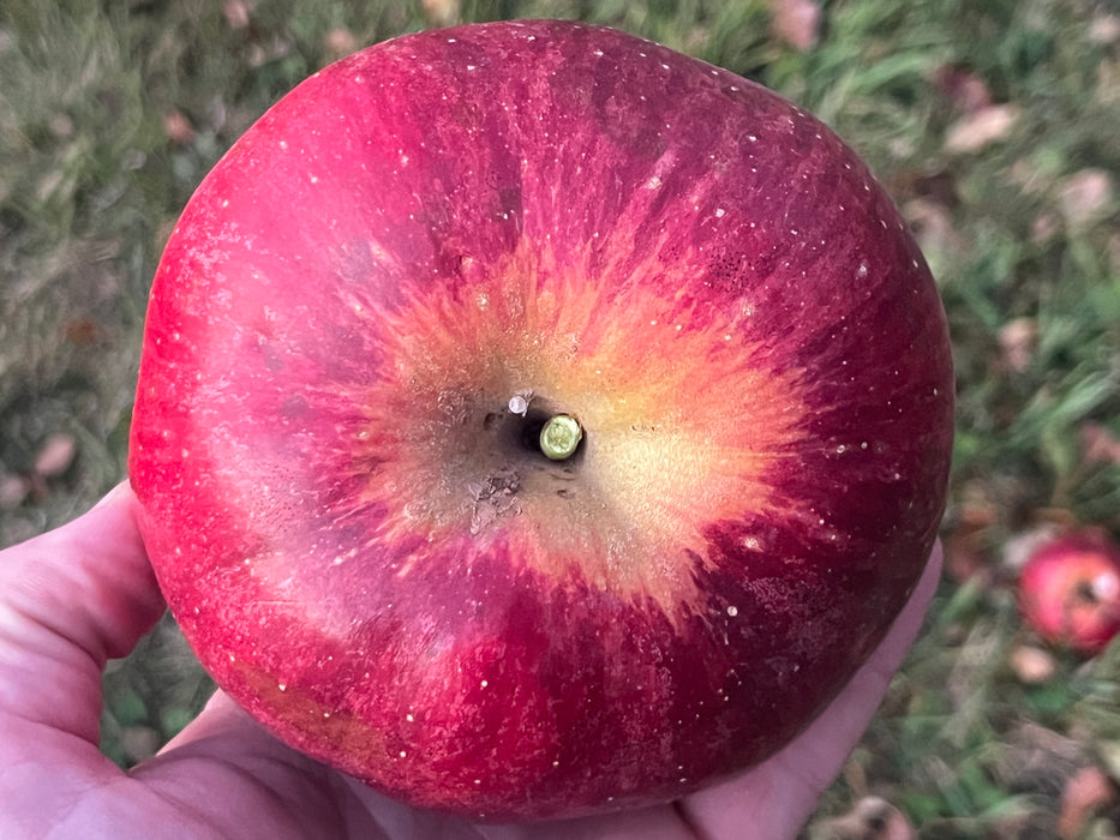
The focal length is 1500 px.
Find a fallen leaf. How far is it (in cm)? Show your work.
Position in the image: (981, 129)
Opposite edges: (945, 147), (1019, 109)
Size in the image = √((1019 - 945)² + (147 - 109)²) = 83 px
Real size ≈ 5.0 cm
Distance = focal length · real size / size in the image = 1500 · 5.0 / 83 = 90.4 cm
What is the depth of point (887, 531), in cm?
56.2
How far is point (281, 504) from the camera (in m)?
0.542
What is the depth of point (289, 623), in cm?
54.6
